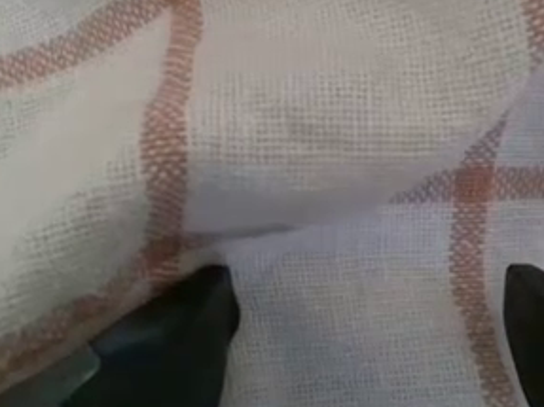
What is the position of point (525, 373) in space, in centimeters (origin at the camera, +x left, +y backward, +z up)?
(-4.0, -9.5, -2.7)

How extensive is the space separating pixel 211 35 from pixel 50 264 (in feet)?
0.13

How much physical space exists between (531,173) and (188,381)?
67 millimetres

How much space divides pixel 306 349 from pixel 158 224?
0.103ft

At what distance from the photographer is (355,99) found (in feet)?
0.28

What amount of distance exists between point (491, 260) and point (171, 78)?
6.1 centimetres

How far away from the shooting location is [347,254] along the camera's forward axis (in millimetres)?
101

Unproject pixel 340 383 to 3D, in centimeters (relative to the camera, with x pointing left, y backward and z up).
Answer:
(-1.1, -9.7, -2.8)

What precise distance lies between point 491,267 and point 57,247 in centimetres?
6.9

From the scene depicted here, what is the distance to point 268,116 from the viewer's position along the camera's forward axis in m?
0.09

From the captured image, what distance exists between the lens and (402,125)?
0.286 feet

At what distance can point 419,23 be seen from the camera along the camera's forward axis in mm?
91

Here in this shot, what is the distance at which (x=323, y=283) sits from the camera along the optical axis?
3.93 inches

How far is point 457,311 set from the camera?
100 millimetres

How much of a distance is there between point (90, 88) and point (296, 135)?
0.117 feet

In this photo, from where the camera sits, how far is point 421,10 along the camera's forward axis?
92 millimetres

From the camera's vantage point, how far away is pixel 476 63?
8.9 centimetres

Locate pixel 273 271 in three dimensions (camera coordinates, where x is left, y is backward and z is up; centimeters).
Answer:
(-0.1, -10.0, -1.1)
